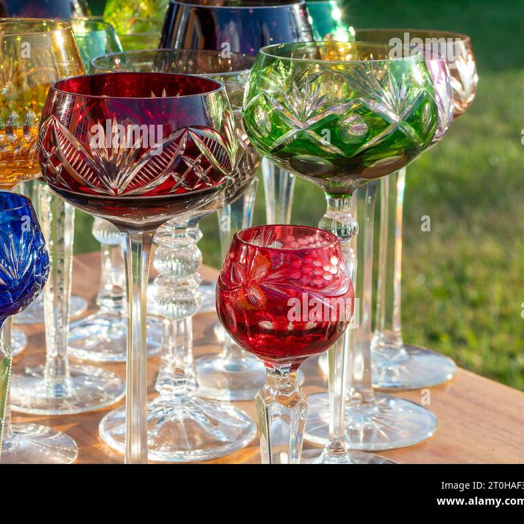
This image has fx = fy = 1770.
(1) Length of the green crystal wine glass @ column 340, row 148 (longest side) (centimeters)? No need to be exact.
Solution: 18
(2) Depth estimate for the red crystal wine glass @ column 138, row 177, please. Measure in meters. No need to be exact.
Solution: 0.72
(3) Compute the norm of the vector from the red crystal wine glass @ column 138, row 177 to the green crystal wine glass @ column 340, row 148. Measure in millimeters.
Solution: 103
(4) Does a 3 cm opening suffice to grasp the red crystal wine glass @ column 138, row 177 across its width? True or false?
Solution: false
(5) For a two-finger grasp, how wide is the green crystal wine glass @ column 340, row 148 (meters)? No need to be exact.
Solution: 0.08
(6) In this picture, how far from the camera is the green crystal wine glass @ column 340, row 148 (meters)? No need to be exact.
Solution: 0.77
